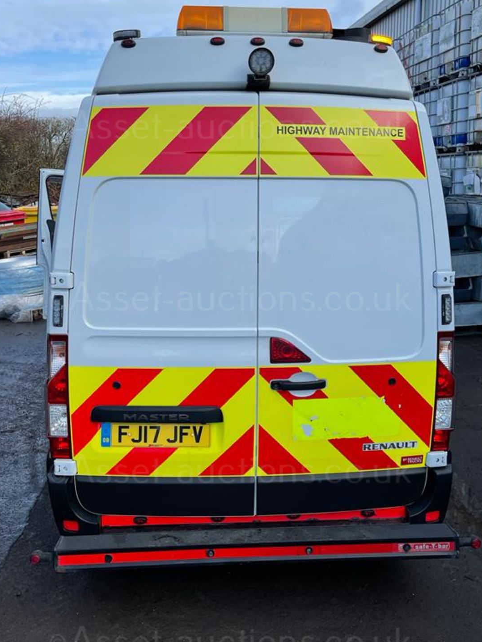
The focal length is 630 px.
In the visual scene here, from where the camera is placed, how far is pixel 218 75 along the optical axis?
2.74 meters

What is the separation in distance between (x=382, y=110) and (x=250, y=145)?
2.02 feet

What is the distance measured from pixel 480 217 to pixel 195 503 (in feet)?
22.5

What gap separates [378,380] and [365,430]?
233mm

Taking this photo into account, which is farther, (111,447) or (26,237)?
(26,237)

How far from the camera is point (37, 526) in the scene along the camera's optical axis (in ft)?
12.9

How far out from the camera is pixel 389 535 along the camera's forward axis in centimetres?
283

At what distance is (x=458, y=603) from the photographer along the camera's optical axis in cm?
319

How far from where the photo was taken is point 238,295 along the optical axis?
271 centimetres

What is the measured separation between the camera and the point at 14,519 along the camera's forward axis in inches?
159

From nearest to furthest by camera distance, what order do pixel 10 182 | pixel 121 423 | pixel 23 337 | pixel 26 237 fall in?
pixel 121 423 < pixel 23 337 < pixel 26 237 < pixel 10 182

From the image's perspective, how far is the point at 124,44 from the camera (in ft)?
9.00

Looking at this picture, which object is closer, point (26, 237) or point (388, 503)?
point (388, 503)

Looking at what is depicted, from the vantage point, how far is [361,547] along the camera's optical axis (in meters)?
2.83

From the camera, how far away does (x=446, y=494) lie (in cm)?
294

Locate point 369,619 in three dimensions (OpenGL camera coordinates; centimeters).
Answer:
(61, -141, -305)

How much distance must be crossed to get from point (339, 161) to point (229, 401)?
1142 mm

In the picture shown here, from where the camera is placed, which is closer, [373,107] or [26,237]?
[373,107]

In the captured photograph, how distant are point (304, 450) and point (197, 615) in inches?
38.9

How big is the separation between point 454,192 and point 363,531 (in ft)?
29.3

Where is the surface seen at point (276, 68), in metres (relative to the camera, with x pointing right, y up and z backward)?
(0.15, 1.12, -2.75)

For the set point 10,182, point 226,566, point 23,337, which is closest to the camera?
point 226,566

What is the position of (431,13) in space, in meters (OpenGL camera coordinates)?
(3.32, 5.37, -10.90)
